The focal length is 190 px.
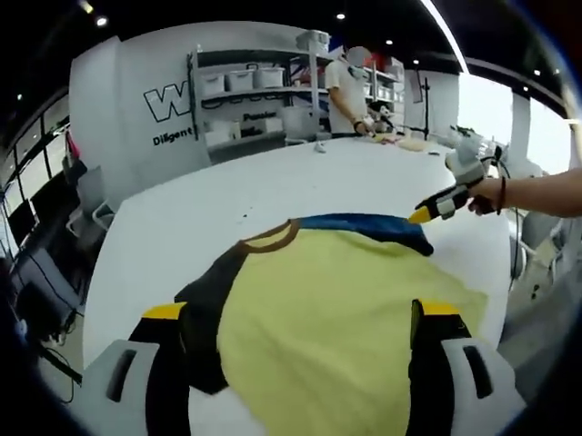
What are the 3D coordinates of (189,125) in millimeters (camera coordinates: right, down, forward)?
(-1355, -1176, 1996)

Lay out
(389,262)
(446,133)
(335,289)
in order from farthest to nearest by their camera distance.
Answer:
(446,133) > (389,262) > (335,289)

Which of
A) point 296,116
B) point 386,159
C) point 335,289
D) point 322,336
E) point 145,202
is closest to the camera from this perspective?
point 322,336

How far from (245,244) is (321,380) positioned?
274 millimetres

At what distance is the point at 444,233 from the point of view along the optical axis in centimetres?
34.9

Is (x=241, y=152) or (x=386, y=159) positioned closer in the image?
(x=386, y=159)

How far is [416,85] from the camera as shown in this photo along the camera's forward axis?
138.3cm

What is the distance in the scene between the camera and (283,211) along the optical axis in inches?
18.73

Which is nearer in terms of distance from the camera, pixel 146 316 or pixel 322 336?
pixel 146 316

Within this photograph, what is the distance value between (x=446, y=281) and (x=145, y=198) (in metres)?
1.018

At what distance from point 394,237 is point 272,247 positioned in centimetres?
23.3

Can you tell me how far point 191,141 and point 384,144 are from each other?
87.60 inches

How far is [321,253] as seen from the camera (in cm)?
33.6

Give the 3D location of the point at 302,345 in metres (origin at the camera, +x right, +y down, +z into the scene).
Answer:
(0.008, 0.154, 0.195)

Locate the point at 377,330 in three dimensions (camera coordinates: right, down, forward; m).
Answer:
(0.106, 0.145, 0.201)

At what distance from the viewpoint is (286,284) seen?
0.927 ft

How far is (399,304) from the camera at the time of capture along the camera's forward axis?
22.8 centimetres

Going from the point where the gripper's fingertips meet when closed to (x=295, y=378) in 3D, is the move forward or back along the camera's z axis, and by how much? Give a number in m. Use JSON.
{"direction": "forward", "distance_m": 0.035}

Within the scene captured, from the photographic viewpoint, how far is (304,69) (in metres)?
2.559

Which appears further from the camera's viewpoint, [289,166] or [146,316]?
[289,166]

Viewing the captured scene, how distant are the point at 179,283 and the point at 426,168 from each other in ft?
3.335

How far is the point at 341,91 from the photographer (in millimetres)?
1175

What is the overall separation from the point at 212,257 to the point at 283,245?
0.466 ft

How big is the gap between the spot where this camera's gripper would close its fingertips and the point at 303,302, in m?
0.147

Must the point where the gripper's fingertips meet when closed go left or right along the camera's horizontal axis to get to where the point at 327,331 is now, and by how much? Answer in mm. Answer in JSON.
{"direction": "right", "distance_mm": 43}

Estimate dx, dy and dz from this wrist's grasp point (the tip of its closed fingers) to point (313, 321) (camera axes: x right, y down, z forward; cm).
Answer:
(2.6, 8.5, 10.1)

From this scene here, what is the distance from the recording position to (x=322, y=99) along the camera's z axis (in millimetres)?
2882
